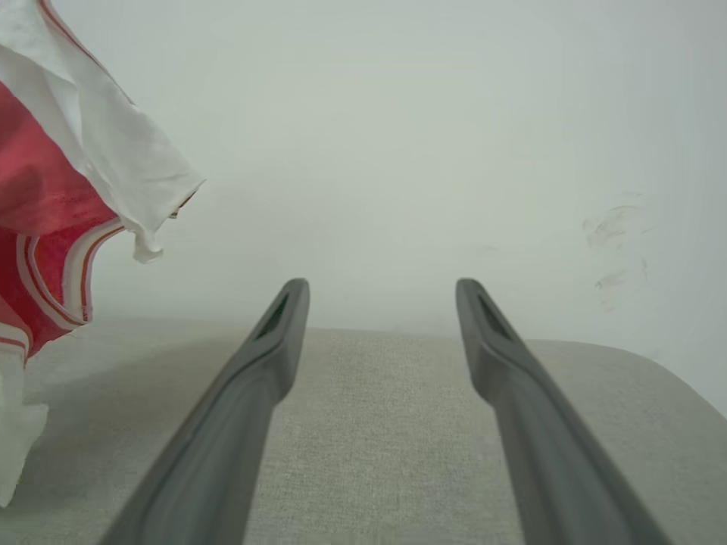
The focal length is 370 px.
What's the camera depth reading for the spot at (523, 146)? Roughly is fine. 54 cm
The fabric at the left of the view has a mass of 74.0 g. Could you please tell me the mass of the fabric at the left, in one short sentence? The fabric has a mass of 74.0 g.
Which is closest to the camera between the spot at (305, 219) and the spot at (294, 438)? The spot at (294, 438)
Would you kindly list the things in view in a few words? Cloth, gripper fingers, grey surface, pale wall
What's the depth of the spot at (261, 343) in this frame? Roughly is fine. 9 cm
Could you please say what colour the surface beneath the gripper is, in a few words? It is grey.
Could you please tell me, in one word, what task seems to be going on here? Manipulation
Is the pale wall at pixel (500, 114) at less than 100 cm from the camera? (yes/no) Yes
